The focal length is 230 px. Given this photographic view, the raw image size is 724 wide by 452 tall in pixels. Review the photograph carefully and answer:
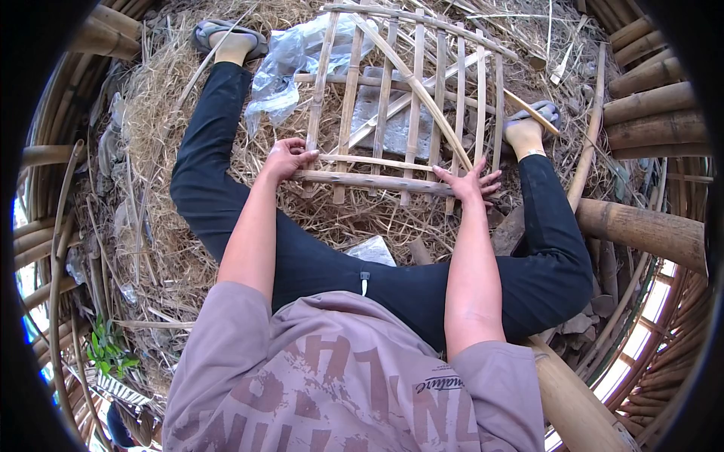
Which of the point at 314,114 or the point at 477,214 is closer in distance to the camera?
the point at 477,214

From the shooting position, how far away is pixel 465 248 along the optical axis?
1.167 ft

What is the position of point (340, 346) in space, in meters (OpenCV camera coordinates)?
(-0.031, 0.127, 0.238)

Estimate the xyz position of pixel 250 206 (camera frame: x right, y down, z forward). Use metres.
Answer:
(-0.196, -0.046, 0.350)

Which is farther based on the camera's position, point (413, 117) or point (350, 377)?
point (413, 117)

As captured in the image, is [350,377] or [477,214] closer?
[350,377]

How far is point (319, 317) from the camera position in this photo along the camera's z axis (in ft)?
0.97

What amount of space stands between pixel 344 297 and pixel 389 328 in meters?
0.08

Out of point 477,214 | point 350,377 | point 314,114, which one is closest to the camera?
point 350,377

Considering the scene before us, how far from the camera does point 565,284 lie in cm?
28.0

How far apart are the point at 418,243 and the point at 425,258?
0.04m

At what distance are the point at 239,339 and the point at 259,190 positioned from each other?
26.0 centimetres

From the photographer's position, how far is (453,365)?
243 millimetres

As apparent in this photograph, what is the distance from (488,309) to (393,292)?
0.17 metres

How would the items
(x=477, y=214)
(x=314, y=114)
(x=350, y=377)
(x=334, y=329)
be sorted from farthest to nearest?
(x=314, y=114) → (x=477, y=214) → (x=334, y=329) → (x=350, y=377)

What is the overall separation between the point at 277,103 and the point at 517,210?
694 mm

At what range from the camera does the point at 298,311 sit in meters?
0.33

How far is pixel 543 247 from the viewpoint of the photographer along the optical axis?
0.36m

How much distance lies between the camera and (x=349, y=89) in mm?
431

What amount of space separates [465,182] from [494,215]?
200 mm

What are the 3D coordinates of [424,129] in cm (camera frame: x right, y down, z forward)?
(13.0, -24.0, 48.6)

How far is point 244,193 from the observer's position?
1.292ft

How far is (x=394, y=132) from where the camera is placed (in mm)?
488
